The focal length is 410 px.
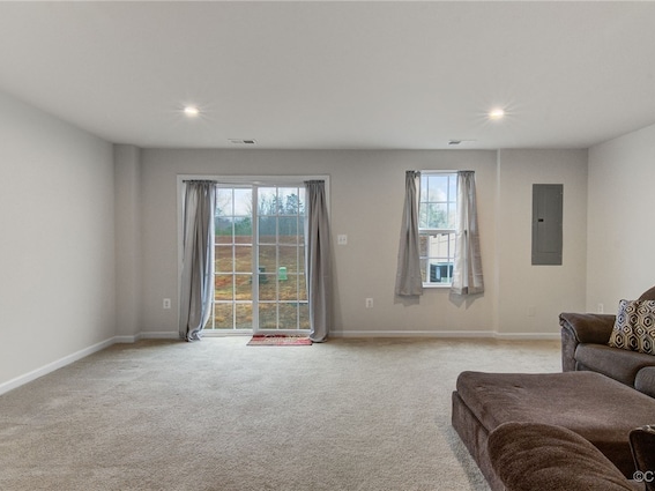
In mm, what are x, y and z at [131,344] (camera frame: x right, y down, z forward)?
(-2419, 1225, 5162)

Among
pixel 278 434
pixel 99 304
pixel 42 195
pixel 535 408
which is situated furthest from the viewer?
pixel 99 304

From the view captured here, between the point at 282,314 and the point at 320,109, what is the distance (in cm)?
289

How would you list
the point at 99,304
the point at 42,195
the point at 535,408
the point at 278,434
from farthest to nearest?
the point at 99,304 → the point at 42,195 → the point at 278,434 → the point at 535,408

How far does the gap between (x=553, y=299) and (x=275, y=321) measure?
3.68 metres

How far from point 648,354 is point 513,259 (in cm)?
245

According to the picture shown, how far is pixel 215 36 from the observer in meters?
2.49

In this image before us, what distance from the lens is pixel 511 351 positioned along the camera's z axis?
15.5 feet

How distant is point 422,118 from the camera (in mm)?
4059

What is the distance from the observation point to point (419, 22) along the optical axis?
2310 millimetres

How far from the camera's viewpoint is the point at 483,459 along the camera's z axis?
2128 millimetres

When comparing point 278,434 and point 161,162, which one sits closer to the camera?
point 278,434

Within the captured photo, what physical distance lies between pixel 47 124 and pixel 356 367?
12.6 ft

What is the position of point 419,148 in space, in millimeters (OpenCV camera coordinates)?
(1207, -1265, 5378)

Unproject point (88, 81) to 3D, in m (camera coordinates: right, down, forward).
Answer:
(-1.83, -1.26, 3.21)

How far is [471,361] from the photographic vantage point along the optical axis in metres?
4.36

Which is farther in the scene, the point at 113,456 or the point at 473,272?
the point at 473,272

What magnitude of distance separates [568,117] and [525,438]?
3.78m

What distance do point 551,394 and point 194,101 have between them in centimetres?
345

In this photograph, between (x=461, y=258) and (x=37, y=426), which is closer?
(x=37, y=426)

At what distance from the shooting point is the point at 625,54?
2660 millimetres

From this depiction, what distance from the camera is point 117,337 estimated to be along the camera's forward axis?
208 inches

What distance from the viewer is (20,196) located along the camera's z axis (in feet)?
12.1
